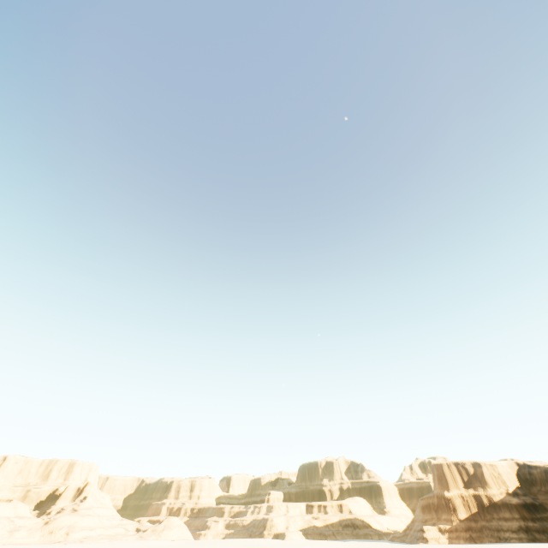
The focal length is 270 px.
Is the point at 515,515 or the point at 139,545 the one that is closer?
the point at 515,515

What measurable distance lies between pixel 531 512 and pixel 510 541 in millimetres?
8658

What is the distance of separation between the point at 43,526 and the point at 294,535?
212 ft

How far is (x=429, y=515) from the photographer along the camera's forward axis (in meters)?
63.5

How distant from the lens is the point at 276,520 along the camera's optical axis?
7412 centimetres

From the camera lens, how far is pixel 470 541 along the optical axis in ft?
186

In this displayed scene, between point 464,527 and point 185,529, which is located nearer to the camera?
point 464,527

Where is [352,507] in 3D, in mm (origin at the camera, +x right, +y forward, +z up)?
(22857, 79938, -68072)

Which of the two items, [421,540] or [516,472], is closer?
[421,540]

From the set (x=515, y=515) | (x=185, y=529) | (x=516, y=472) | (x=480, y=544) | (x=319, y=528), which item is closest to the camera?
(x=480, y=544)

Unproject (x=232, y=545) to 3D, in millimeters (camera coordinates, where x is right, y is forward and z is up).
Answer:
(-9312, 61438, -60958)

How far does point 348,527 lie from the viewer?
241 feet

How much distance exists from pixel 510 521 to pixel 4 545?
10989 cm

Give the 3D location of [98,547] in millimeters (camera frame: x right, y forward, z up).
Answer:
(-37305, 58375, -58284)

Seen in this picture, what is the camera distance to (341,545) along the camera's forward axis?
6094cm

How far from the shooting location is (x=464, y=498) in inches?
2470

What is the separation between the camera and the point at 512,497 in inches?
2366

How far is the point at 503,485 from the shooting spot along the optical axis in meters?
62.5

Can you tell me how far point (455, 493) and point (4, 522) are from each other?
360 ft

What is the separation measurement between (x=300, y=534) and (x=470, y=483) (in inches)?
1710

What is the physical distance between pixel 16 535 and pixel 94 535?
17.1 metres

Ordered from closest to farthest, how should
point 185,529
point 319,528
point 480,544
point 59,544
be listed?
point 480,544 < point 59,544 < point 319,528 < point 185,529

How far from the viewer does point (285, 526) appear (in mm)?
73062
